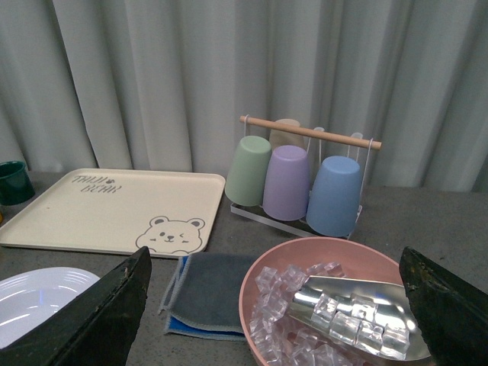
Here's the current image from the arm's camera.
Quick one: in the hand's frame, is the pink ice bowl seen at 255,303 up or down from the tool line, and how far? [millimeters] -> Down 213 millimetres.
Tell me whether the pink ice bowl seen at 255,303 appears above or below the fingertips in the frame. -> Below.
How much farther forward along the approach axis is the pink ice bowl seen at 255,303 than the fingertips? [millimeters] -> 152 millimetres.
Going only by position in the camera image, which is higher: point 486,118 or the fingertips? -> Point 486,118.
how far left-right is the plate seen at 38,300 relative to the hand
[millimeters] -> Left 289 millimetres.
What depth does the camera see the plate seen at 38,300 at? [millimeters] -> 409 millimetres.
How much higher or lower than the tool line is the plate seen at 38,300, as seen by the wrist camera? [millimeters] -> Down 269 millimetres.
